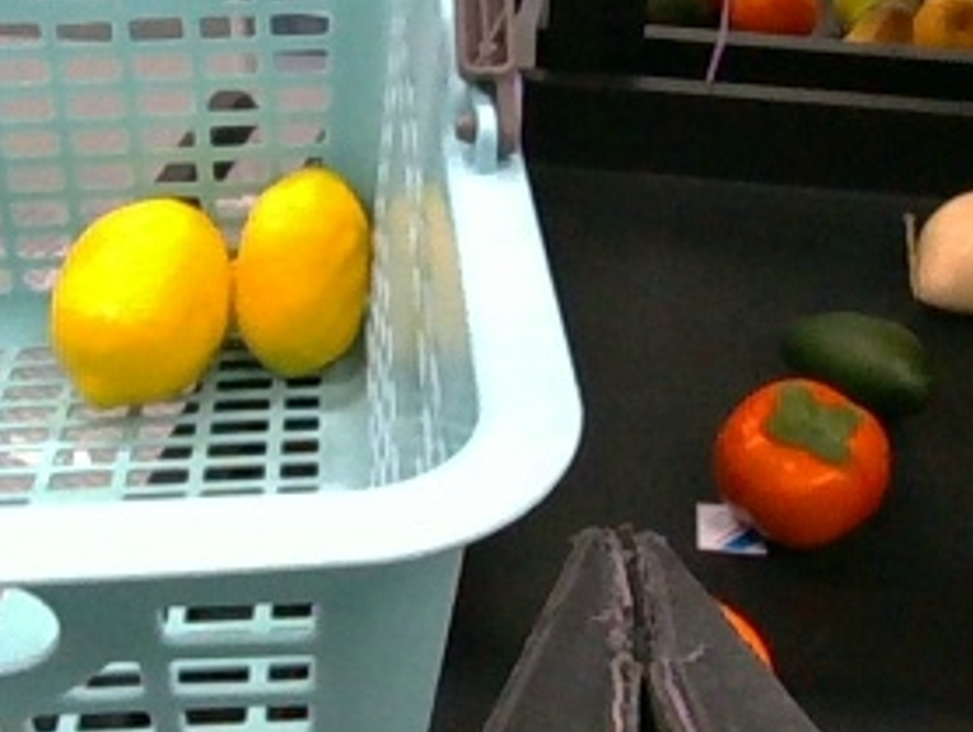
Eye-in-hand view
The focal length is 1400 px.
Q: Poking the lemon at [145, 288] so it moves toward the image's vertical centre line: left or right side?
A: left
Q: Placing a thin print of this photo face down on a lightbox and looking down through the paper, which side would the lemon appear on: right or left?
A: right
